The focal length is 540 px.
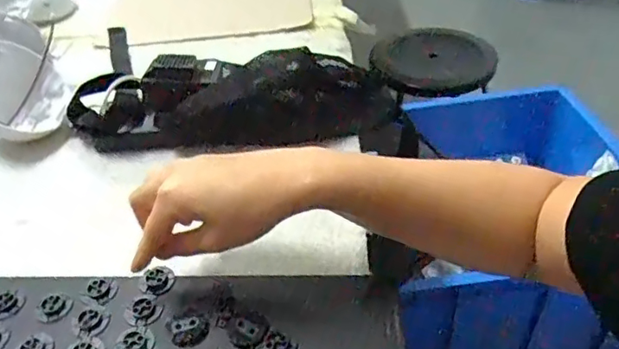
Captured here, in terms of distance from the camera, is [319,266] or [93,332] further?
[319,266]

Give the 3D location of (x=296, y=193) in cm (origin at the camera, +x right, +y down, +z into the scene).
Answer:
(-0.9, 1.3, 36.6)

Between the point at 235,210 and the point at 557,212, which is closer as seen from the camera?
the point at 235,210

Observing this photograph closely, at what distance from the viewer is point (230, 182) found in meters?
0.35

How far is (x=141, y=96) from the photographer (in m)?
0.54

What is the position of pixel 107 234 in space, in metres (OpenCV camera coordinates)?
(-0.184, 0.054, 0.487)

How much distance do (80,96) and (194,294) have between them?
0.27 m

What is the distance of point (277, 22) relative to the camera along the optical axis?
87.8 cm

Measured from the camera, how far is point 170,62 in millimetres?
528

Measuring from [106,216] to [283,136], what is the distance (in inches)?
7.47

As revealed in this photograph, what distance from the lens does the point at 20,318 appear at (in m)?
0.40

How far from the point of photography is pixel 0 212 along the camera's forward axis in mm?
508

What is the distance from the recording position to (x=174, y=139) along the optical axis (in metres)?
0.56

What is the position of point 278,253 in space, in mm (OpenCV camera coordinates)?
(-26, 66, 450)

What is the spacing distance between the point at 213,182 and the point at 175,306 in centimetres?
11.4

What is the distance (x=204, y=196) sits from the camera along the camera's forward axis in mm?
349

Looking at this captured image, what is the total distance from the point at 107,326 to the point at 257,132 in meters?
0.25

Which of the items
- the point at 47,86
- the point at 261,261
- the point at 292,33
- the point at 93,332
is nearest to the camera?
the point at 93,332

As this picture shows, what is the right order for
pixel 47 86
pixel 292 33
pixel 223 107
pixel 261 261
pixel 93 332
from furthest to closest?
pixel 292 33 > pixel 47 86 > pixel 223 107 > pixel 261 261 > pixel 93 332

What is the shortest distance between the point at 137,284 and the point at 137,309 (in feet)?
0.08

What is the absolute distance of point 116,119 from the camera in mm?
553

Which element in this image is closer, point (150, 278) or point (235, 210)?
point (235, 210)

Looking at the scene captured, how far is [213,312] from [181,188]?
0.10m
